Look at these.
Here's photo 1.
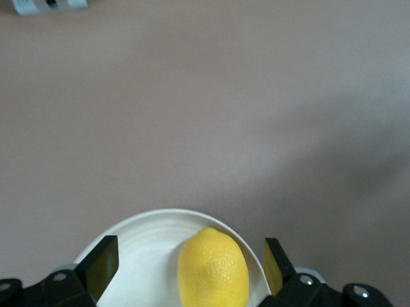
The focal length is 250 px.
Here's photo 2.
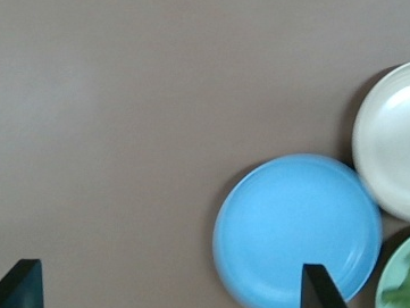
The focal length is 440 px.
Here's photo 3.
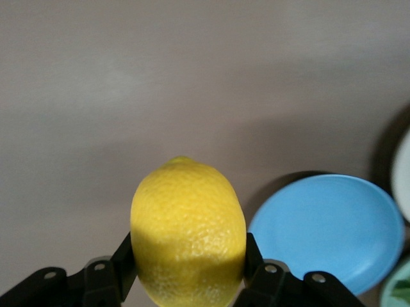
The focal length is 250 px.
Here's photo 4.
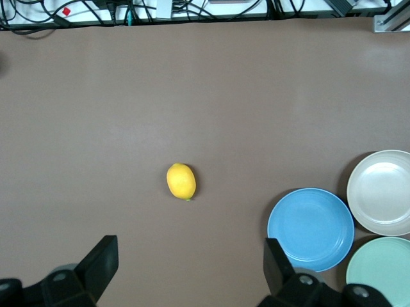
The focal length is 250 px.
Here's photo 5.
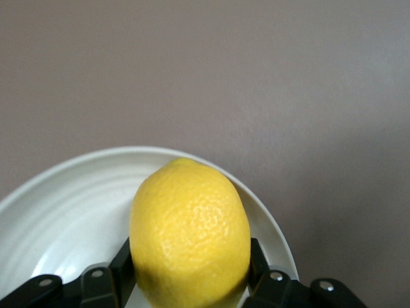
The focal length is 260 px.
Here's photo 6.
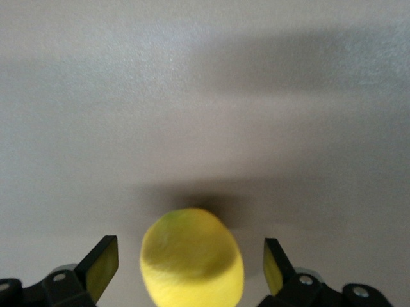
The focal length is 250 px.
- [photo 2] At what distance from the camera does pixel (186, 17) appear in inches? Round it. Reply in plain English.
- That's 20 in.
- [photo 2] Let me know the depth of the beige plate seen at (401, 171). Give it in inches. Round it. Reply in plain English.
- It's about 21 in away.
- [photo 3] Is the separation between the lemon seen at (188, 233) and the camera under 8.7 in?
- Yes.
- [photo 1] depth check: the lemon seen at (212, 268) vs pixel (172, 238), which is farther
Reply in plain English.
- Pixel (172, 238) sits farther back.
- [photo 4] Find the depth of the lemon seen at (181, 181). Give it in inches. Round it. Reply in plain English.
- 22 in.
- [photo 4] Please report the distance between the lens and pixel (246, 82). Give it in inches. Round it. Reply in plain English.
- About 24 in from the camera.
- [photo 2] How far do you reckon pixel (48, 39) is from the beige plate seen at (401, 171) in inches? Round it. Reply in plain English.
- Approximately 18 in.
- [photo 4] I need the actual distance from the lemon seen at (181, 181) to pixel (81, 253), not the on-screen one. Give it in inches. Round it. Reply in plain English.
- Around 13 in.
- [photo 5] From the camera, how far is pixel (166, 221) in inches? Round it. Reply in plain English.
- Roughly 5 in.
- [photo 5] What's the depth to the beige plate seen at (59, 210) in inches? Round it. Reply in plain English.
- I'd estimate 6 in.
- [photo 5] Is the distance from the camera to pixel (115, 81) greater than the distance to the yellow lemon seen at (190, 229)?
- Yes.
